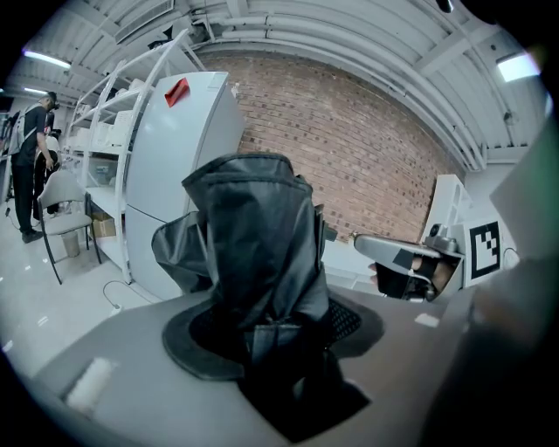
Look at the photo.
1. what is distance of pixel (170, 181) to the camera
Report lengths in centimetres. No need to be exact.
54 centimetres.
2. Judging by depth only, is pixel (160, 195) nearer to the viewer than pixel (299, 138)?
Yes.
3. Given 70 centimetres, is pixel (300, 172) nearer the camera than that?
No.
